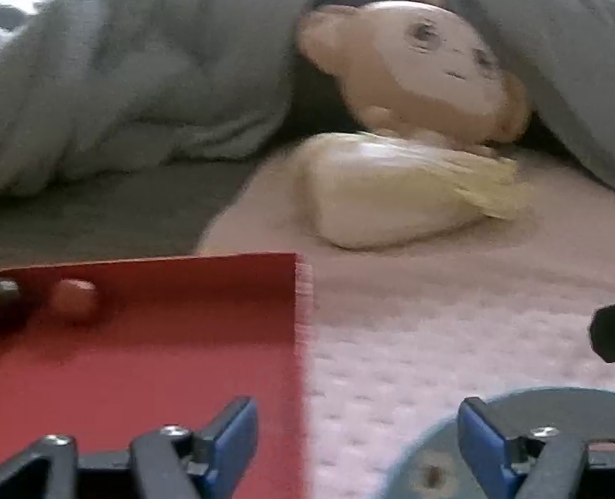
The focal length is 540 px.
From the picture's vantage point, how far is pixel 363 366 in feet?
0.956

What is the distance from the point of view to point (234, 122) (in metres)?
0.538

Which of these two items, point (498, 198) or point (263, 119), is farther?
point (263, 119)

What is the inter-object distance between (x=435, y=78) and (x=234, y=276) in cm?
25.5

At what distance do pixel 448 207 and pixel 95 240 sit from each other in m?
0.282

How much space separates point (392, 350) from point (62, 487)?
0.792 feet

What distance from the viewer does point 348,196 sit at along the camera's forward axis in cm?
37.1

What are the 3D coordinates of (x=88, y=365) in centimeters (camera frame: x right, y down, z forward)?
(-13.0, 6.6, 29.3)

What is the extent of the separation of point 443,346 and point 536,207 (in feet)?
0.687

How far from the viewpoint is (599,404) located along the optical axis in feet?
0.740

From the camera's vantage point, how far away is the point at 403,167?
371 millimetres

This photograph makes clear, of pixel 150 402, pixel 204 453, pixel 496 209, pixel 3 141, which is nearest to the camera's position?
pixel 204 453

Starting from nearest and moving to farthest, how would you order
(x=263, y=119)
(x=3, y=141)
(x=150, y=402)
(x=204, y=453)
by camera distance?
(x=204, y=453), (x=150, y=402), (x=3, y=141), (x=263, y=119)

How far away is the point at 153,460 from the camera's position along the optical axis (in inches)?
3.63

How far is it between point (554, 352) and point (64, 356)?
295mm

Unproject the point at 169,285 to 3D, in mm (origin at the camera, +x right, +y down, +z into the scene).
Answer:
(-87, 22, 333)

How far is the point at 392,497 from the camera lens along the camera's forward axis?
0.199 m

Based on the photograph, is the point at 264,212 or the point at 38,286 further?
the point at 264,212

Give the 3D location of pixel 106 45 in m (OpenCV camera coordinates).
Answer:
(-0.208, -0.211, 0.499)

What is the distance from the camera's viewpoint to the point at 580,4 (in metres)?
0.478

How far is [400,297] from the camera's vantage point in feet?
1.111

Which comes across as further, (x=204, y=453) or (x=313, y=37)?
(x=313, y=37)

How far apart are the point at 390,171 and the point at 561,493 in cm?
31.0
